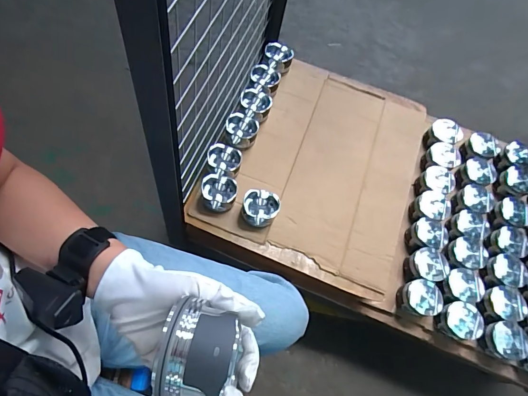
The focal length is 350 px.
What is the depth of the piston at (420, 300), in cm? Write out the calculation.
Endpoints: (396, 299), (443, 299)
Physical span ~ 11.2 cm
Apparent span = 443 - 396 = 47 px
Distance = focal length * physical span / apparent span = 350 * 11.2 / 47 = 83.4 cm
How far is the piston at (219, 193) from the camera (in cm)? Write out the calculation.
Endpoints: (218, 173), (218, 213)
Physical span ~ 9.8 cm
Apparent span = 213 - 173 = 40 px
Distance = focal length * physical span / apparent span = 350 * 9.8 / 40 = 85.8 cm
